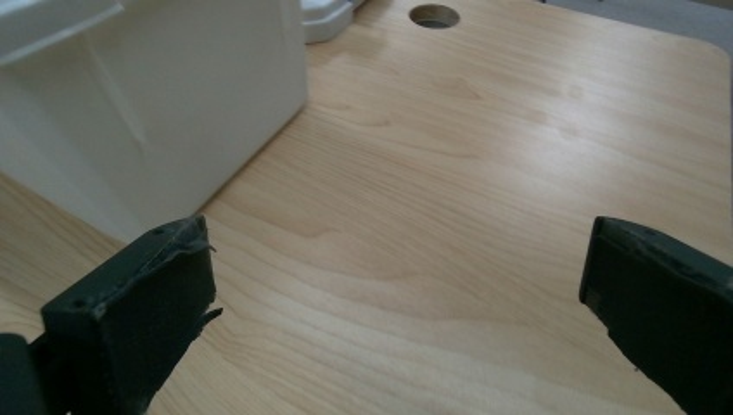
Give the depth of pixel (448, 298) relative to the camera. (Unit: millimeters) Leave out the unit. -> 187
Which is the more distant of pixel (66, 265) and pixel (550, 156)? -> pixel (550, 156)
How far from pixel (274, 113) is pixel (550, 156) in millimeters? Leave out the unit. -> 182
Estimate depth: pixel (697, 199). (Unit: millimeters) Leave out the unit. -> 225
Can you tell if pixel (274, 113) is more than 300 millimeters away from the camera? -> no
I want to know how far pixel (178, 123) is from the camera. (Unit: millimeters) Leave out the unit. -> 175
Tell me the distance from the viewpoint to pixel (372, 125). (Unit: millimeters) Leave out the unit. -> 264
